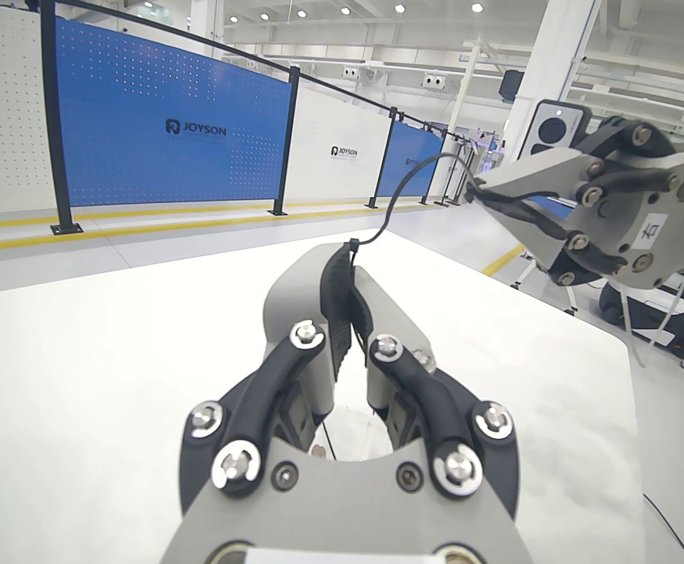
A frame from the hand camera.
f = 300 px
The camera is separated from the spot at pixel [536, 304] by 0.55 m.
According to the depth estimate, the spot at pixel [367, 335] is 0.10 m from the camera.
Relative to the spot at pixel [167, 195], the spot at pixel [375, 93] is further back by 3.12 m.
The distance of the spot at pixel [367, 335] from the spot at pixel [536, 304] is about 0.58 m.
